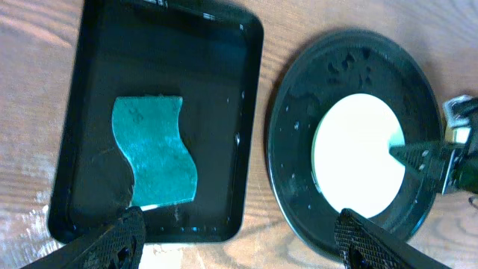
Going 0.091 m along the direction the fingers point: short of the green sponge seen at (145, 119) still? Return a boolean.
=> True
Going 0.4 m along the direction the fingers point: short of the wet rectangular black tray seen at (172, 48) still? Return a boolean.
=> False
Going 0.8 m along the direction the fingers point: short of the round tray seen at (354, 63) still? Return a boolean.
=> False
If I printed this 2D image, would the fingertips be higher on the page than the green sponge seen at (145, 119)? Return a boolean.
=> False
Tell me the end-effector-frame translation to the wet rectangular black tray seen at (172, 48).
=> 8.2 cm left / 3.8 cm up / 23.2 cm forward
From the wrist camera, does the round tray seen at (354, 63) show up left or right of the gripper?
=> Right
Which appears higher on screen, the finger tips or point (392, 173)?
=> Point (392, 173)
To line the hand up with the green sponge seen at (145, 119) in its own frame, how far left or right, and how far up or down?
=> 10.7 cm left / 3.2 cm down
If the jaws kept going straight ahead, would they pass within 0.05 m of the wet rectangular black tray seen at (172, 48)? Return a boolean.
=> False
